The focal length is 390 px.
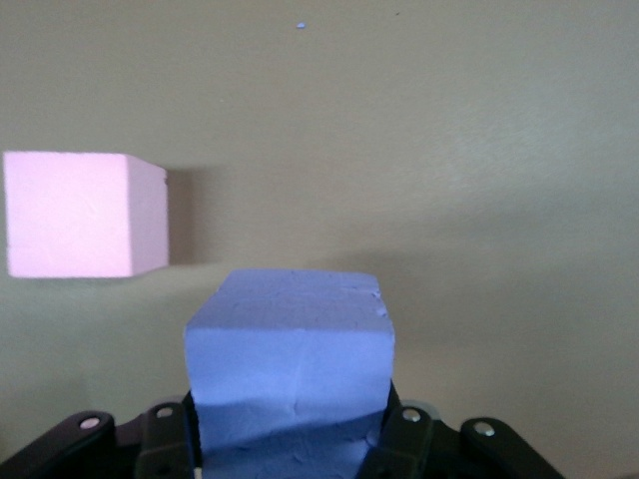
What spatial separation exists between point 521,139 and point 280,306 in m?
0.227

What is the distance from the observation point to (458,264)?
0.264 metres

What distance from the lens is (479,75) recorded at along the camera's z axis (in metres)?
0.261

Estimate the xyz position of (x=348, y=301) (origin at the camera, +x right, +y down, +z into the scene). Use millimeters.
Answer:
(9, 19, 127)

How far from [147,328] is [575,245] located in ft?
0.976

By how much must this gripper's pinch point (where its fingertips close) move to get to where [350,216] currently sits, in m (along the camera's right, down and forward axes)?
(0.029, -0.081, 0.095)

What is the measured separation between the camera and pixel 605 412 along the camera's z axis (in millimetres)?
272

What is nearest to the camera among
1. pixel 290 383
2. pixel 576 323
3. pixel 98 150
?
pixel 290 383

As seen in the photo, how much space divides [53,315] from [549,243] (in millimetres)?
337

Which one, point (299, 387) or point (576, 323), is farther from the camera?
point (576, 323)

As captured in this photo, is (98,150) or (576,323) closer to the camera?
(98,150)

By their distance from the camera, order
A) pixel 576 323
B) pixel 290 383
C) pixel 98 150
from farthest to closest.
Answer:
pixel 576 323 → pixel 98 150 → pixel 290 383

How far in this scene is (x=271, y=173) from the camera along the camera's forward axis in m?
0.255

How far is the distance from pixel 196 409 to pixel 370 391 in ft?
0.173

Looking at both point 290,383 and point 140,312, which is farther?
point 140,312

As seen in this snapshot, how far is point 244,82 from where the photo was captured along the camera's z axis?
25.3 cm

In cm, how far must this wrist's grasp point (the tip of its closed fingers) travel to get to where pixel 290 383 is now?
5.7

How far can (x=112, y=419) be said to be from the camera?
0.360 feet

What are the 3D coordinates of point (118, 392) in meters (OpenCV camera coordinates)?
(-0.135, 0.098, 0.253)

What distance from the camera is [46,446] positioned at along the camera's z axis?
0.314 ft

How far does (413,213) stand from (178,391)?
198 mm

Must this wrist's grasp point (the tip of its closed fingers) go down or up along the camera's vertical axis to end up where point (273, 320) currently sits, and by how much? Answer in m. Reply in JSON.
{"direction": "up", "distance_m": 0.040}

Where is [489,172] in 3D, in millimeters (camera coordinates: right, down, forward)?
(114, -49, 263)

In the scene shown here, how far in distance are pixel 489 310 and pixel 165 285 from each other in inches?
8.66

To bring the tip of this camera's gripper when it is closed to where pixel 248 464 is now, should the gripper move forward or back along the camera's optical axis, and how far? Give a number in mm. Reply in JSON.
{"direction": "back", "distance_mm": 45}

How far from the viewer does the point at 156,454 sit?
0.288 ft

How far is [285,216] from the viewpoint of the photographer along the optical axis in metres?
0.257
